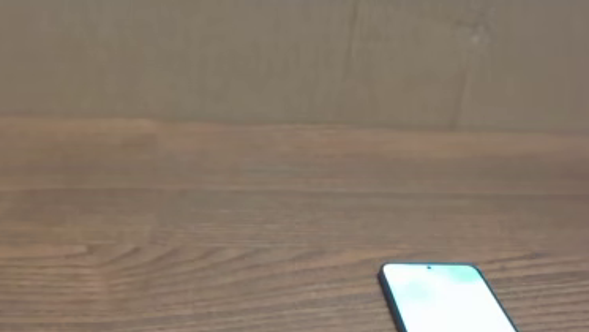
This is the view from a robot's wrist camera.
Seen from the camera, pixel (343, 71) lies at a depth of 60 centimeters.
The camera's distance to pixel (370, 152) is greater than its distance to pixel (277, 239) by 16 centimeters.
From where the picture was taken, pixel (157, 32) is about 55 centimeters away.
Between pixel (333, 136) and pixel (490, 215), the one more in the foreground is pixel (490, 215).
The distance from the camera to pixel (87, 60) comes out to 55 centimeters.
The direct distance between pixel (370, 152) and pixel (490, 215) works out to 14 centimeters.
Measured in 3D, the distance from pixel (343, 71) to pixel (157, 32) is 21 centimeters.
